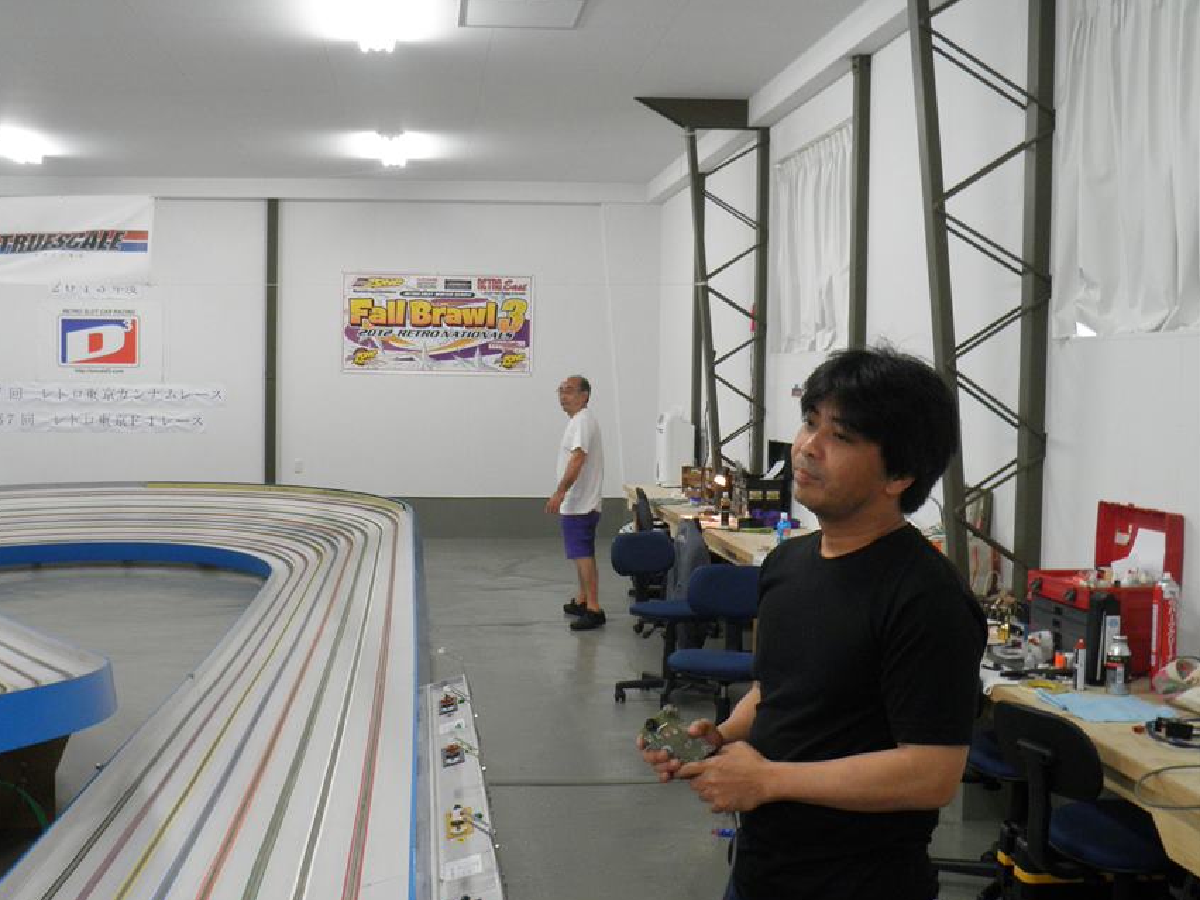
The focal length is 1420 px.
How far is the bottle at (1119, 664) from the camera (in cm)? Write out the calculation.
Edges: (1120, 634), (1115, 694)
Actual size ≈ 16.5 cm
Size in the image = √((1120 - 1115)² + (694 - 634)²) = 60 px
Distance from the camera = focal length × actual size / size in the image = 1420 × 16.5 / 60 = 390.5 cm
